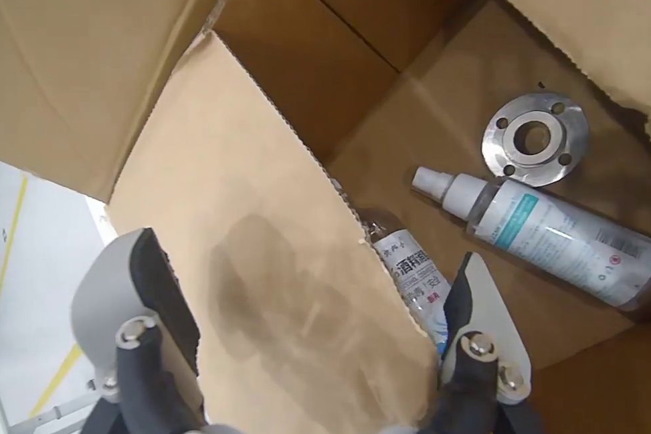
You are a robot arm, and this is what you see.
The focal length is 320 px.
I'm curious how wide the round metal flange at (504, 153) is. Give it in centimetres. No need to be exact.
6 centimetres
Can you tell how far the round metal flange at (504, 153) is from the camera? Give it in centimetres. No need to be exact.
20 centimetres
